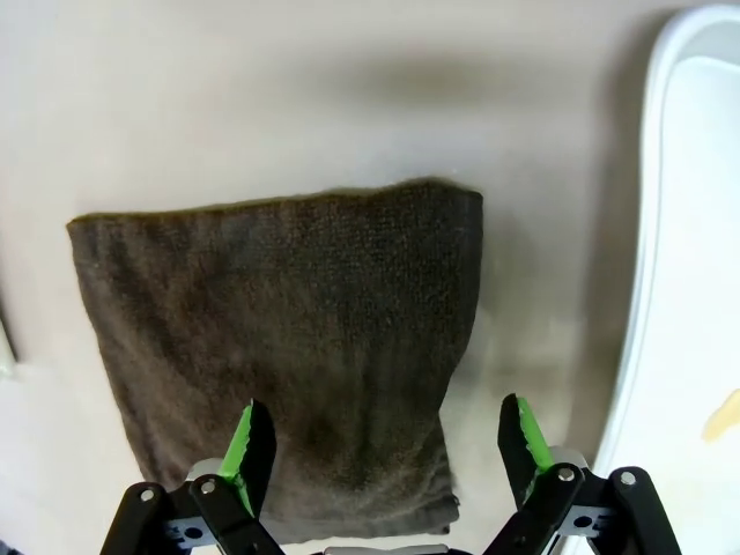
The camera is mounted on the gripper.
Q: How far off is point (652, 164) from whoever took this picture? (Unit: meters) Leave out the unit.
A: 0.094
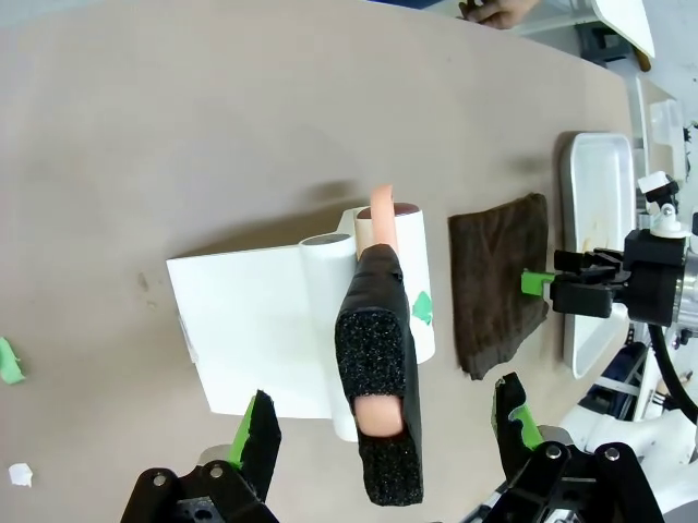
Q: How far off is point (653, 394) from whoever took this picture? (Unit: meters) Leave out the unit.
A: 1.797
